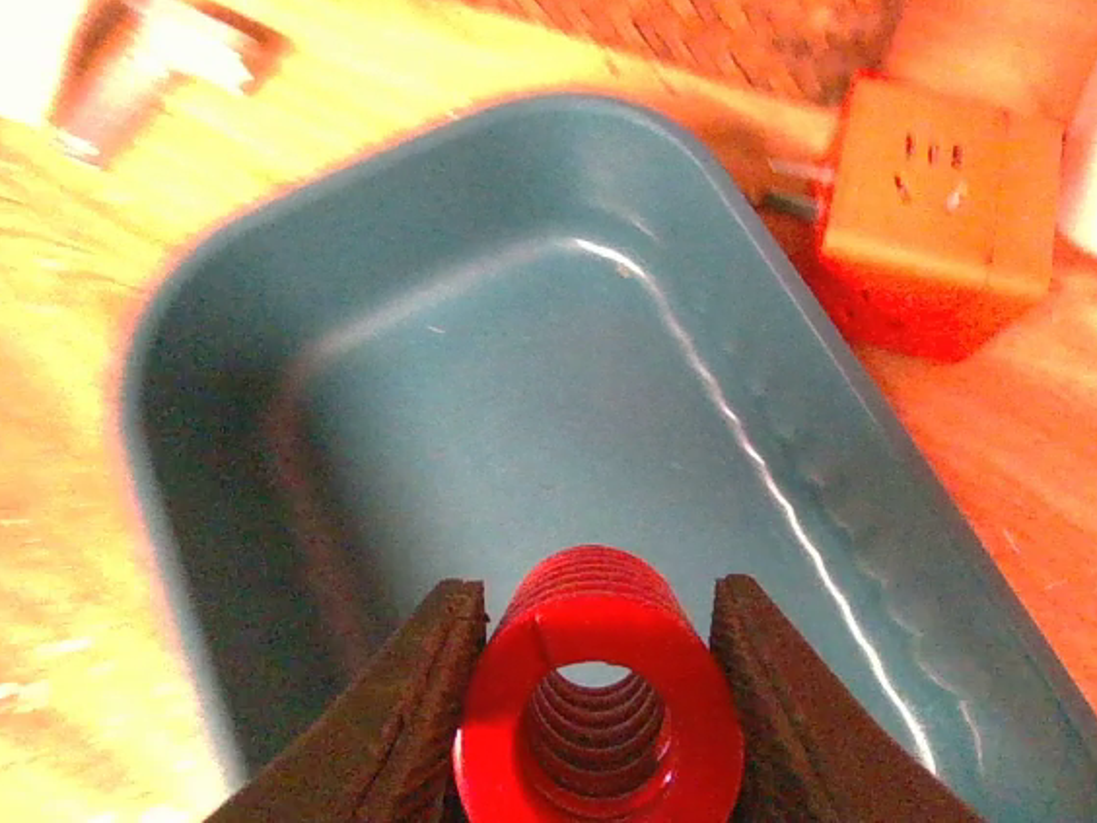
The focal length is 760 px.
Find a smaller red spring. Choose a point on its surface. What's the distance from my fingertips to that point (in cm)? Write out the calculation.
Where the fingertips would meet: pixel (601, 612), depth: about 9.6 cm
Smaller red spring: pixel (646, 746), depth: about 8.5 cm
Ahead = object depth - fingertip depth = 8.5 - 9.6 = -1.1 cm
Right of the fingertips: about 0.5 cm
Down from the fingertips: about 1.2 cm
Total distance = sqrt(ahead^2 + right^2 + down^2) = sqrt((-1.1)^2 + 0.5^2 + 1.2^2) = 1.7 cm
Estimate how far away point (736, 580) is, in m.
0.088
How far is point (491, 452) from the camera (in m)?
0.237
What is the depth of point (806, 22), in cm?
23.4
